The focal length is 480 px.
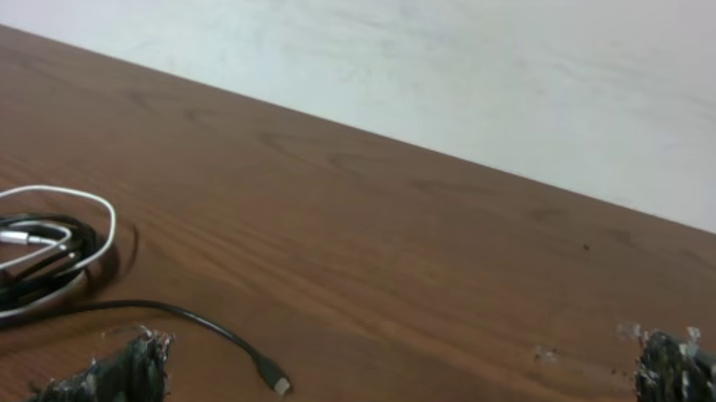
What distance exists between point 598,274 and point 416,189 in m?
0.20

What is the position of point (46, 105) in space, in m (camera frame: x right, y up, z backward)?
(-0.361, 0.111, -0.579)

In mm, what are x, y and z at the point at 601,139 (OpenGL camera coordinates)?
(273, 69, -517)

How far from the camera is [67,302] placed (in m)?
0.32

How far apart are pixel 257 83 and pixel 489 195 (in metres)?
0.35

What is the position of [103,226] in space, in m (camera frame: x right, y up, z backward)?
(-0.203, -0.020, -0.396)

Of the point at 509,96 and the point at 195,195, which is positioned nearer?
the point at 195,195

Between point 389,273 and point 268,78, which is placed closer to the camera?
point 389,273

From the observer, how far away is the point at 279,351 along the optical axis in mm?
309

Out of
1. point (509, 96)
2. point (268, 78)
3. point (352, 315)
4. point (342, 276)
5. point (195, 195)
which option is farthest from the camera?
point (268, 78)

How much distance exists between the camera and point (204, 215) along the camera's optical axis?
42.7 cm

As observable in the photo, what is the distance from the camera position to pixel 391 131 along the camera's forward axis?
24.11 inches

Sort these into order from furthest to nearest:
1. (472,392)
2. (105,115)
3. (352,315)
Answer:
(105,115) > (352,315) > (472,392)

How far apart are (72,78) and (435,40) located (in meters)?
0.48

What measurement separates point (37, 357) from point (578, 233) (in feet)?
1.53

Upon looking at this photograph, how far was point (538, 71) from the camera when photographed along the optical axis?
1.686ft

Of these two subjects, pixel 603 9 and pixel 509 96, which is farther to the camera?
pixel 509 96

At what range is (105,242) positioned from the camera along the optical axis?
1.243 feet

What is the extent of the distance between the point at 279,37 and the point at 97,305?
411 mm

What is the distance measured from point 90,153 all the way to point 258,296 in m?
0.27

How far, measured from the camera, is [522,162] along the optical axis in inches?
22.17

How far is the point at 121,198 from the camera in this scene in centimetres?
43.5

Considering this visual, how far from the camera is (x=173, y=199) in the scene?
1.456 ft
